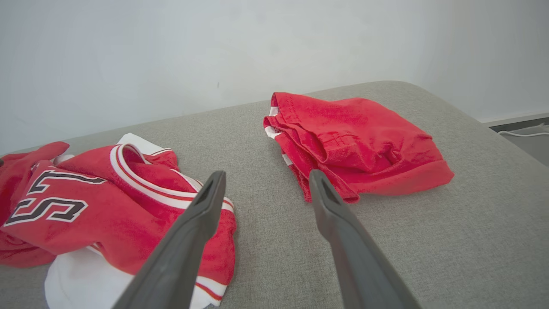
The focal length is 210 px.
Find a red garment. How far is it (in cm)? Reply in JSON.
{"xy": [345, 137], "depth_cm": 17.7}
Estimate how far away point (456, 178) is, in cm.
21.6
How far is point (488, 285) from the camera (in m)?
0.142
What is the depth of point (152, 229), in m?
0.173
